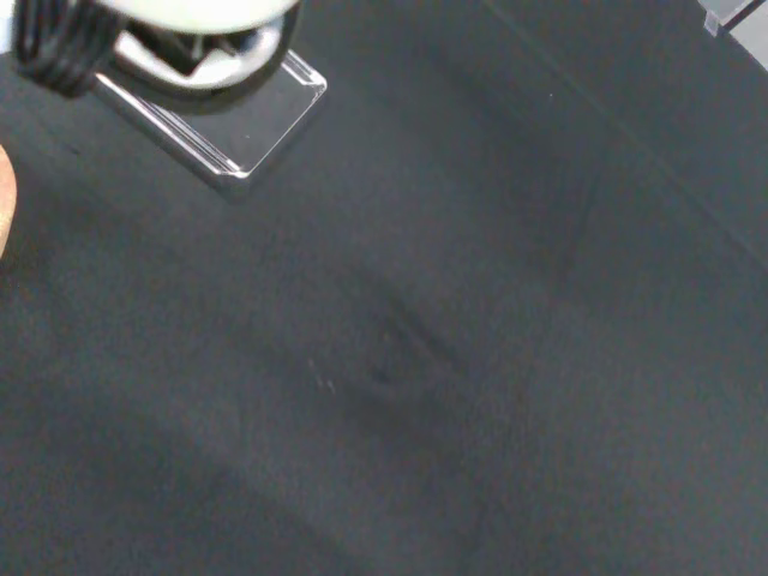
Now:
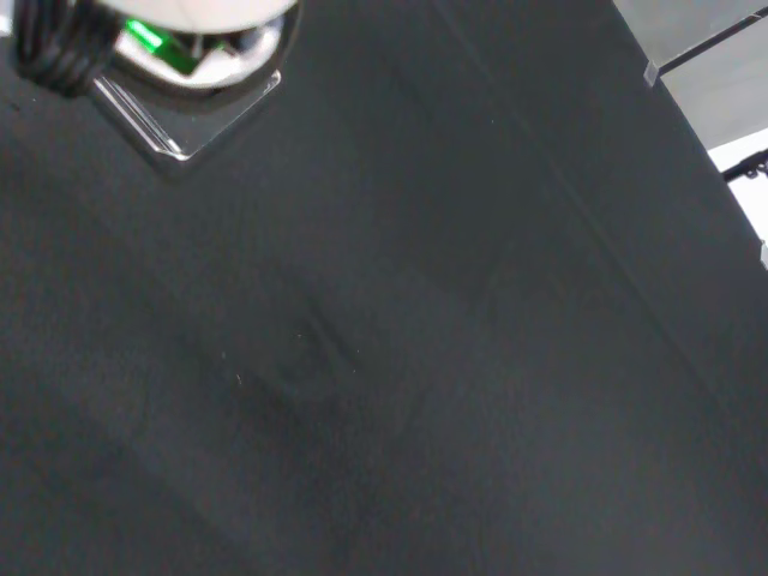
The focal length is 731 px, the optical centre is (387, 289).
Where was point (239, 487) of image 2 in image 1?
[348, 494]
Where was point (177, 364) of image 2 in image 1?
[266, 377]
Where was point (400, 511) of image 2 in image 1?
[520, 503]
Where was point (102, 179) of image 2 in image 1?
[168, 208]
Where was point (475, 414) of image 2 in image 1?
[586, 394]
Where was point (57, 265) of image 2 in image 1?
[136, 296]
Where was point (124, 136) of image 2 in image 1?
[183, 164]
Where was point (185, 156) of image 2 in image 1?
[245, 173]
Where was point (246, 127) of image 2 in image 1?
[301, 138]
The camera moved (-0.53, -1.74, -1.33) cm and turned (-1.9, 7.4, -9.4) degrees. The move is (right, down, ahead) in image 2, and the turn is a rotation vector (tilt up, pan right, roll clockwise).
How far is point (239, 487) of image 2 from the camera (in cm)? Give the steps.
In image 1: (348, 494)
Lens distortion: small
Corrected for the turn = (348, 494) rotated by (1.9, -7.4, 9.4) degrees = (222, 455)
Shift in y = 455 − 487 = -32 px
Pixels from centre = 455 − 289 = 166 px
Depth = (focal length × move down − pixels from centre × move ahead) ÷ shift = (731 × (-1.74) − 166 × (-1.33)) ÷ (-32) = (-1271.94 − (-220.78)) ÷ (-32) = -1051.16 ÷ (-32) = 32.8 cm
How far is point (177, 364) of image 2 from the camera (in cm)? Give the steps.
In image 1: (266, 377)
Lens distortion: small
Corrected for the turn = (266, 377) rotated by (1.9, -7.4, 9.4) degrees = (156, 326)
Shift in y = 326 − 364 = -38 px
Pixels from centre = 326 − 289 = 37 px
Depth = (focal length × move down − pixels from centre × move ahead) ÷ shift = (731 × (-1.74) − 37 × (-1.33)) ÷ (-38) = (-1271.94 − (-49.21)) ÷ (-38) = -1222.73 ÷ (-38) = 32.2 cm
